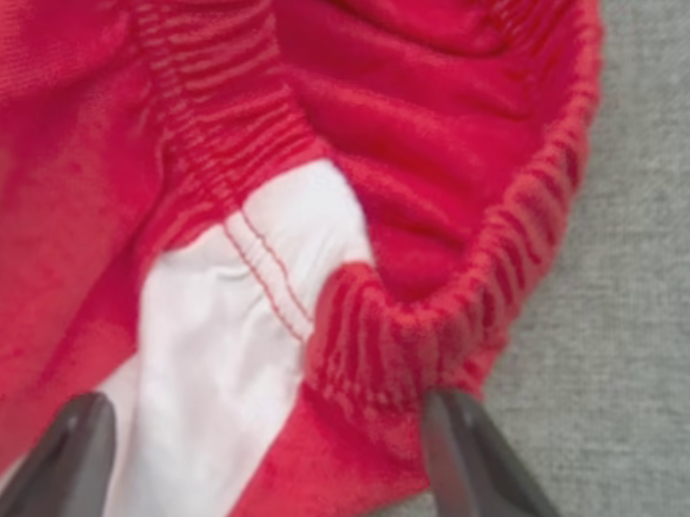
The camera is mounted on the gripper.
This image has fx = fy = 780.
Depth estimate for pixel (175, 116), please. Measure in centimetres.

Somewhere near 11.5 centimetres.

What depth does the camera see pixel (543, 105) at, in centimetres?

I'd estimate 12.3 centimetres.

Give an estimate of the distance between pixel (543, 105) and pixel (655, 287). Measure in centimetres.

3.1 centimetres or so.

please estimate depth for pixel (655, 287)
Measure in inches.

4.4 inches from the camera.

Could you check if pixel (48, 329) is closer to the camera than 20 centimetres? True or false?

True

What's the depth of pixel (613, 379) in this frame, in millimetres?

It's 109 millimetres away.

